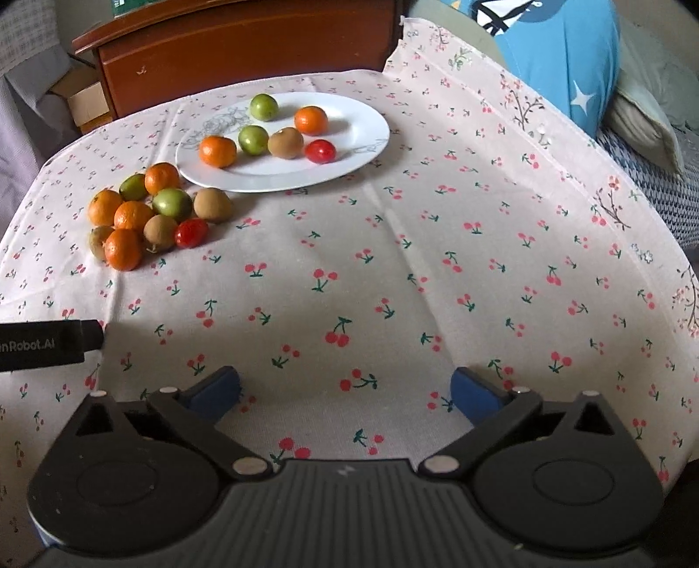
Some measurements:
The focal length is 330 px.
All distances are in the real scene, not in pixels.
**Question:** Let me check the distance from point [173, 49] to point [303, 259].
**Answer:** 39.9 cm or so.

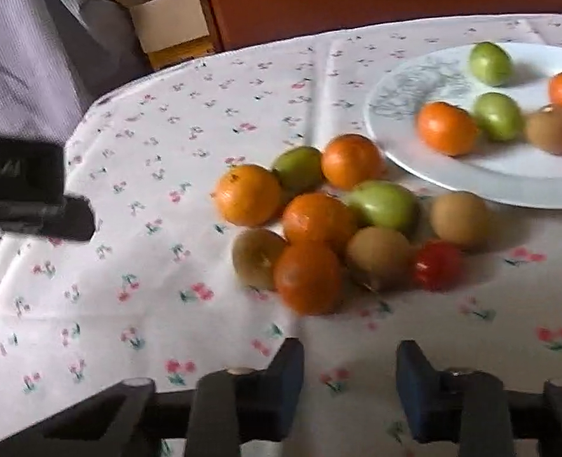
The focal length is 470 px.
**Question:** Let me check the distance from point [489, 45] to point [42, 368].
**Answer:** 33.9 cm or so.

